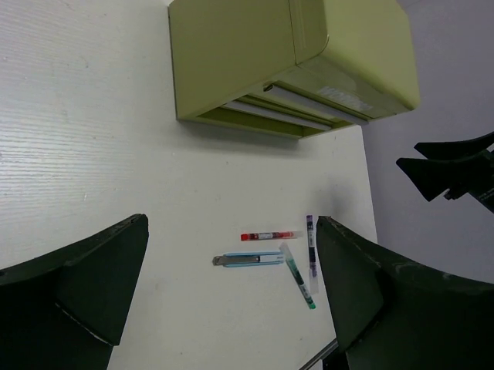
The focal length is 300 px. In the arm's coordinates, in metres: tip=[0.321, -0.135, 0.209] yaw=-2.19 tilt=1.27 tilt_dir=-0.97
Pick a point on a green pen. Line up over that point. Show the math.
Green pen: at (289, 258)
Going straight down, the gripper lands at: (79, 238)
Offset right in the picture ≈ 0.329 m
Offset up in the picture ≈ -0.019 m
Picture right, in the arm's axes = (cos(yaw), sin(yaw)) = (cos(-2.19), sin(-2.19)) = (-0.580, -0.814)
Picture up, in the arm's axes = (-sin(yaw), cos(yaw)) = (0.814, -0.580)
Move = offset right × picture right + offset up × picture up = 0.329 × (-0.580, -0.814) + (-0.019) × (0.814, -0.580) = (-0.206, -0.257) m
Goal = tip + move = (0.321, -0.135) + (-0.206, -0.257) = (0.115, -0.392) m
Distance to move = √((-0.206)² + (-0.257)²) = 0.329 m
Lined up to begin with (within 0.02 m)? 0.329 ≥ 0.02, so no
